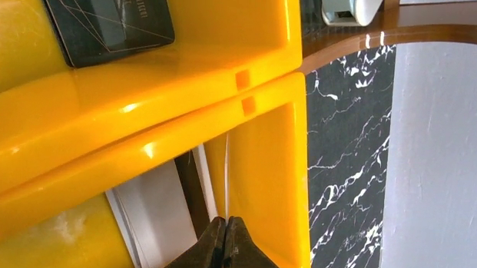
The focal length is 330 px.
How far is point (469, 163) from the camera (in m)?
0.383
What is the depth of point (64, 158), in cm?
8.5
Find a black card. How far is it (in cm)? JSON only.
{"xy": [109, 24], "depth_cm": 14.4}
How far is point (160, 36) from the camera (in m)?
0.161
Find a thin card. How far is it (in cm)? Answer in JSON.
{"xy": [226, 173], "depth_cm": 20.0}
